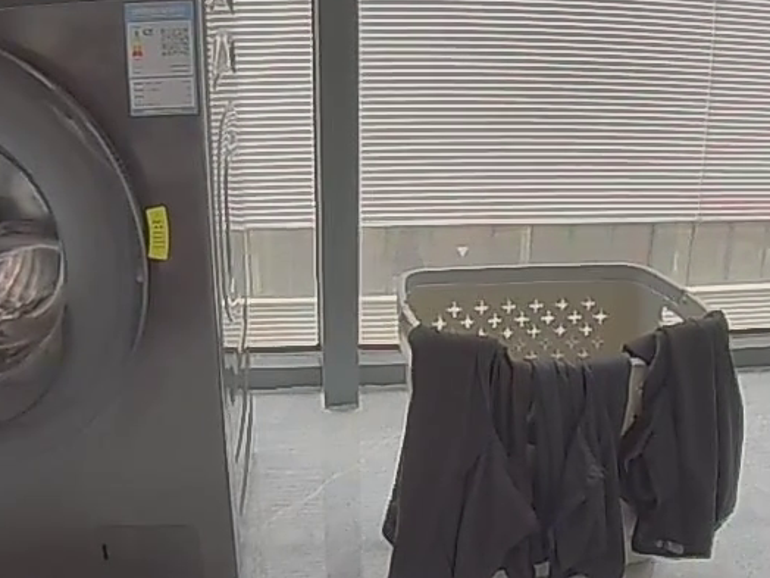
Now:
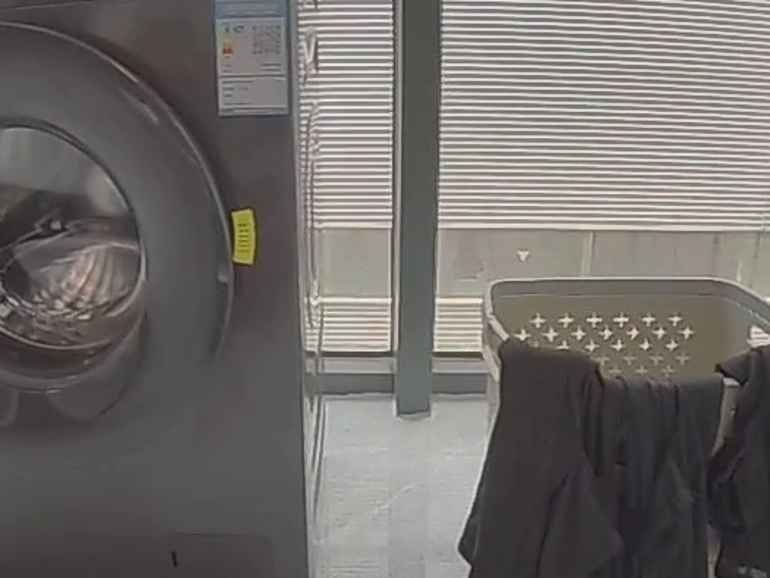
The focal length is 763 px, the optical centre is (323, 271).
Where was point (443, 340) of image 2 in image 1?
[367, 333]
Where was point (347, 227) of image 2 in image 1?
[273, 226]
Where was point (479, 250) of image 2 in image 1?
[418, 248]
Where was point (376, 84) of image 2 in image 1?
[300, 85]
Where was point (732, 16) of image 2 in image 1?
[644, 11]
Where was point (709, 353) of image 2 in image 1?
[619, 335]
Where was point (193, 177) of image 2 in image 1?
[107, 178]
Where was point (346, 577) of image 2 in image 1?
[277, 566]
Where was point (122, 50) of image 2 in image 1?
[38, 55]
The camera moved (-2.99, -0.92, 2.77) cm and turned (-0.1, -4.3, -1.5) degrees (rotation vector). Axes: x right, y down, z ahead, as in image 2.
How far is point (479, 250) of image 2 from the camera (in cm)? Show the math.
Same point in image 1: (418, 248)
Lens distortion: small
With the camera's turn undone = (418, 248) rotated by (0.1, 4.3, 1.5) degrees = (477, 250)
Disparity in x = 477 - 479 = -2 px, too small to triangulate
Depth: about 143.1 cm
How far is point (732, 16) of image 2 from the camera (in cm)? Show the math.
Same point in image 1: (644, 11)
Lens distortion: too large to triangulate
Depth: about 125.9 cm
